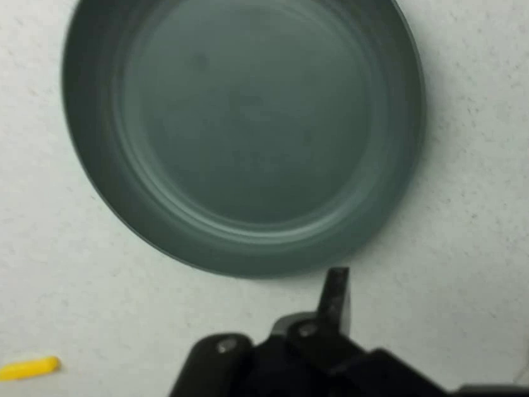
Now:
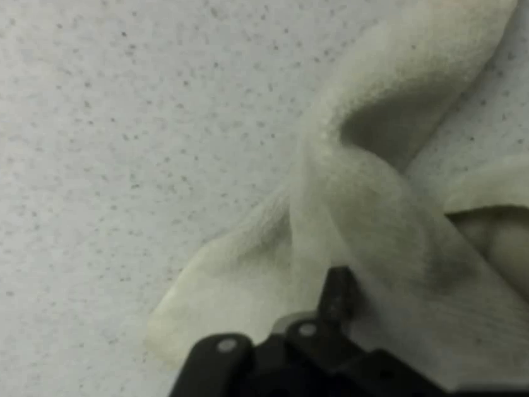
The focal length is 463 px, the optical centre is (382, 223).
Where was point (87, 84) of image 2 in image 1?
[450, 348]
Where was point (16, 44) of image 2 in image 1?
[426, 341]
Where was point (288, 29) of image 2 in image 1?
[521, 311]
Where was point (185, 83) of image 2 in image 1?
[485, 338]
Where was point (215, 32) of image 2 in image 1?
[495, 319]
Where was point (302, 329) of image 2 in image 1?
on the gripper
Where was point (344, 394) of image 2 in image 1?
on the gripper
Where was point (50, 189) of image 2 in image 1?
hidden
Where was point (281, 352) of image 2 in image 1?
on the gripper
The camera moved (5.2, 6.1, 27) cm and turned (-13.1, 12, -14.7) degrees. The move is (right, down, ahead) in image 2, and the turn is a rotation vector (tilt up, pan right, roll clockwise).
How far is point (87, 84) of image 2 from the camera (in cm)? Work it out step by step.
Match in image 1: (450, 348)
Lens distortion: small
Without the rotation = (450, 348) rotated by (13.1, -12, 14.7) degrees = (333, 240)
Disparity in x = 333 - 87 = 246 px
Pixels from centre = 333 - 382 = -49 px
Depth = (focal length × move right - pixels from centre × move ahead) / disparity = (463 × 5.2 - (-49) × 27) / 246 = (2407.6 - (-1323)) / 246 = 3730.6 / 246 = 15.2 cm
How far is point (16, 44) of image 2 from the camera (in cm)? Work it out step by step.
Match in image 1: (426, 341)
Lens distortion: small
Without the rotation = (426, 341) rotated by (13.1, -12, 14.7) degrees = (312, 229)
Disparity in x = 312 - 16 = 296 px
Pixels from centre = 312 - 382 = -70 px
Depth = (focal length × move right - pixels from centre × move ahead) / disparity = (463 × 5.2 - (-70) × 27) / 296 = (2407.6 - (-1890)) / 296 = 4297.6 / 296 = 14.5 cm
